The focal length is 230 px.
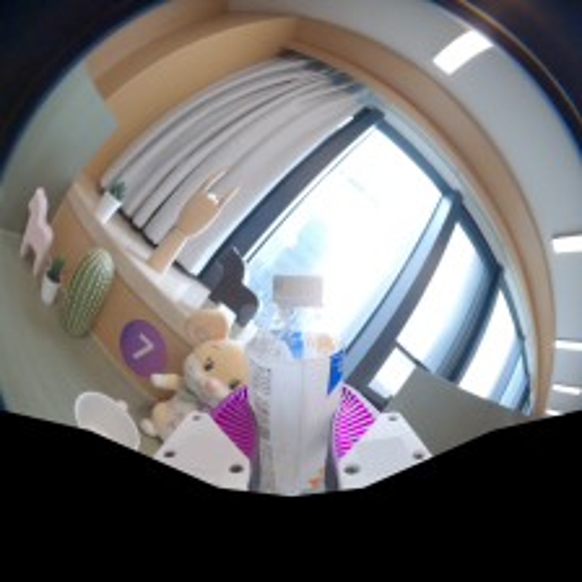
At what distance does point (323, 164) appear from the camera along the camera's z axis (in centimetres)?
96.2

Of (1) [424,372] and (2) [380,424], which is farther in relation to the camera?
(1) [424,372]

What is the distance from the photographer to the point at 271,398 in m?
0.101

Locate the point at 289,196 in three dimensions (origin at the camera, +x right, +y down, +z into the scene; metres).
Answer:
(-0.009, -0.410, 0.934)

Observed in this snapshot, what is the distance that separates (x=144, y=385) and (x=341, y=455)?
1.485 feet

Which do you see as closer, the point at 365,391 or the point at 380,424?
the point at 380,424

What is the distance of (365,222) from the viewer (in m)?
1.144

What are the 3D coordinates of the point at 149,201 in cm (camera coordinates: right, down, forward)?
(-47.2, -29.4, 60.1)

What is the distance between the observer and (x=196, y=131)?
63.6 cm

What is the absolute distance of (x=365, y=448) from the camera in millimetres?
71

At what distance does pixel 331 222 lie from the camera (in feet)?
3.637

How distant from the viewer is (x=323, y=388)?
0.102 m

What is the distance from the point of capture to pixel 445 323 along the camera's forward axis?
1236 mm

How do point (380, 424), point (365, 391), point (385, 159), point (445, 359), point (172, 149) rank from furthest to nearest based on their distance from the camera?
point (445, 359) > point (385, 159) > point (365, 391) > point (172, 149) > point (380, 424)

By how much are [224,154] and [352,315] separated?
37.45 inches

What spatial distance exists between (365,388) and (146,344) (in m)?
0.982

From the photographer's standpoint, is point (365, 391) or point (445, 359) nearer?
point (365, 391)

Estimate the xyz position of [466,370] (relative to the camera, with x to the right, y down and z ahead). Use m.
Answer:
(1.254, 0.575, 1.180)

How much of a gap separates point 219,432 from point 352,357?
1.077 metres

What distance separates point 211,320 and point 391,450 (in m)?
0.308

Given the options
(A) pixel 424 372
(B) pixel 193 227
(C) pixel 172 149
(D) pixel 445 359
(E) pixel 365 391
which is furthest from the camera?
(D) pixel 445 359

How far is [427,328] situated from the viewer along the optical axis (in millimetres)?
1198

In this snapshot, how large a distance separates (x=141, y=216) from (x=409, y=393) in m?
0.901
